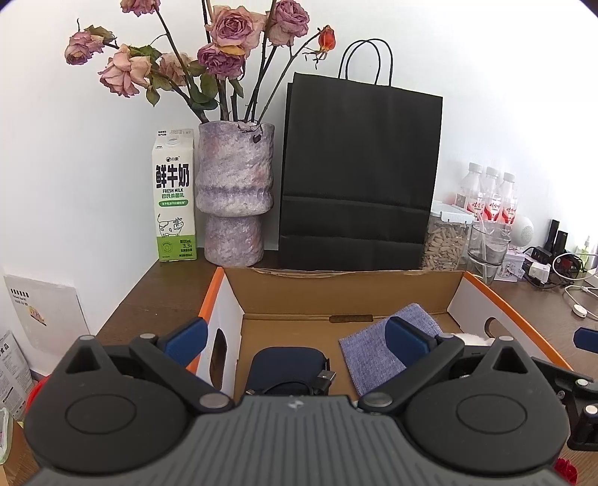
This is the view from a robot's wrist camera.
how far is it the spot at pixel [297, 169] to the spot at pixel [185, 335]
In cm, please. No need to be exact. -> approximately 35 cm
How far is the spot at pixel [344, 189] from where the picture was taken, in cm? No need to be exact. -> approximately 43 cm
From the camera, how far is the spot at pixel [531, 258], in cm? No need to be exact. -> approximately 58 cm
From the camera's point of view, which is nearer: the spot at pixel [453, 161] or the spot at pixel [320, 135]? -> the spot at pixel [320, 135]
